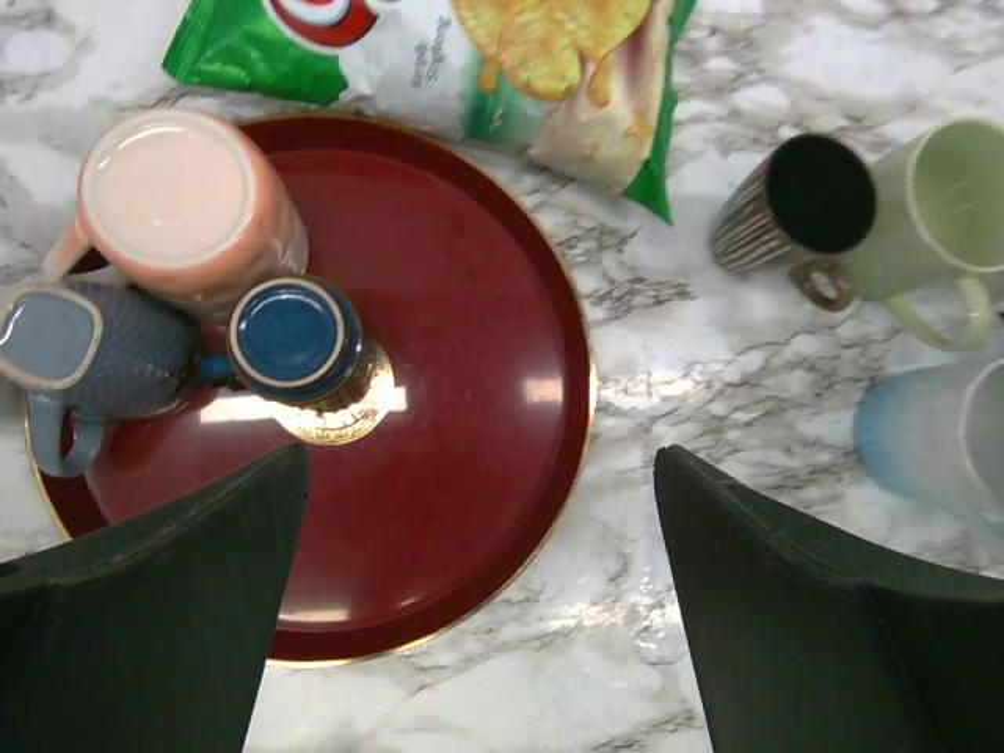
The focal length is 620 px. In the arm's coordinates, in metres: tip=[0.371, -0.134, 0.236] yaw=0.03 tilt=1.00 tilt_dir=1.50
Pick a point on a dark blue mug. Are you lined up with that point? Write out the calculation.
Dark blue mug: at (294, 338)
Where the gripper would land if it went straight down: (439, 458)
Gap right in the picture: about -0.069 m
Gap up in the picture: about 0.055 m
Picture right, in the arm's axes = (cos(yaw), sin(yaw)) = (cos(0.03), sin(0.03)) = (1.000, 0.030)
Picture up, in the arm's axes = (-sin(yaw), cos(yaw)) = (-0.030, 1.000)
Move = gap right * picture right + gap up * picture up = -0.069 * (1.000, 0.030) + 0.055 * (-0.030, 1.000) = (-0.071, 0.053) m
Goal = tip + move = (0.371, -0.134) + (-0.071, 0.053) = (0.300, -0.081) m
Distance to move = sqrt((-0.071)^2 + 0.053^2) = 0.089 m
Lined up (within 0.02 m)? 0.089 >= 0.02, so no
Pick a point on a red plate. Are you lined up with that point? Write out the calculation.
Red plate: at (469, 392)
Where the gripper would land if it went straight down: (439, 458)
Gap right in the picture: about 0.018 m
Gap up in the picture: about 0.039 m
Picture right, in the arm's axes = (cos(yaw), sin(yaw)) = (cos(0.03), sin(0.03)) = (1.000, 0.030)
Picture up, in the arm's axes = (-sin(yaw), cos(yaw)) = (-0.030, 1.000)
Move = gap right * picture right + gap up * picture up = 0.018 * (1.000, 0.030) + 0.039 * (-0.030, 1.000) = (0.017, 0.040) m
Goal = tip + move = (0.371, -0.134) + (0.017, 0.040) = (0.388, -0.094) m
Distance to move = sqrt(0.017^2 + 0.040^2) = 0.043 m
Lined up (within 0.02 m)? 0.043 >= 0.02, so no
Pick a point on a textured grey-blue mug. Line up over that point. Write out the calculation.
Textured grey-blue mug: at (69, 345)
Where the gripper would land if it went straight down: (439, 458)
Gap right in the picture: about -0.160 m
Gap up in the picture: about 0.048 m
Picture right, in the arm's axes = (cos(yaw), sin(yaw)) = (cos(0.03), sin(0.03)) = (1.000, 0.030)
Picture up, in the arm's axes = (-sin(yaw), cos(yaw)) = (-0.030, 1.000)
Move = gap right * picture right + gap up * picture up = -0.160 * (1.000, 0.030) + 0.048 * (-0.030, 1.000) = (-0.161, 0.043) m
Goal = tip + move = (0.371, -0.134) + (-0.161, 0.043) = (0.210, -0.091) m
Distance to move = sqrt((-0.161)^2 + 0.043^2) = 0.167 m
Lined up already (within 0.02 m)? 0.167 >= 0.02, so no
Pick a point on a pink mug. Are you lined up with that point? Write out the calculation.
Pink mug: at (189, 196)
Where the gripper would land if it went straight down: (439, 458)
Gap right in the picture: about -0.114 m
Gap up in the picture: about 0.114 m
Picture right, in the arm's axes = (cos(yaw), sin(yaw)) = (cos(0.03), sin(0.03)) = (1.000, 0.030)
Picture up, in the arm's axes = (-sin(yaw), cos(yaw)) = (-0.030, 1.000)
Move = gap right * picture right + gap up * picture up = -0.114 * (1.000, 0.030) + 0.114 * (-0.030, 1.000) = (-0.117, 0.111) m
Goal = tip + move = (0.371, -0.134) + (-0.117, 0.111) = (0.254, -0.023) m
Distance to move = sqrt((-0.117)^2 + 0.111^2) = 0.161 m
Lined up (within 0.02 m)? 0.161 >= 0.02, so no
